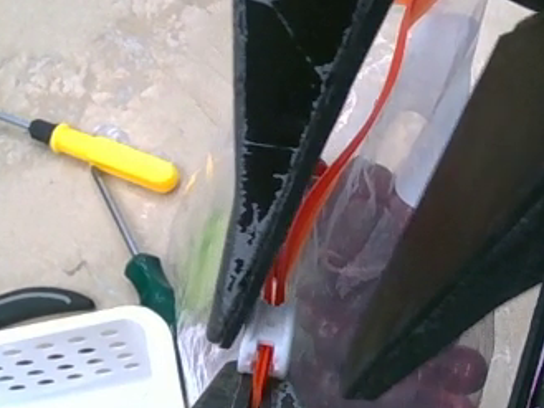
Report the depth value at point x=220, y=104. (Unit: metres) Approximately 0.469 m
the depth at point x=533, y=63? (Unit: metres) Approximately 0.106 m
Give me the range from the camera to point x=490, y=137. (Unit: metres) Approximately 0.111 m
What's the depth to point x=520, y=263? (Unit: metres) Approximately 0.097 m
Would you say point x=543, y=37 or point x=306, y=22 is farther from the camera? Point x=543, y=37
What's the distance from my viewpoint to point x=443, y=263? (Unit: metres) Approximately 0.107 m
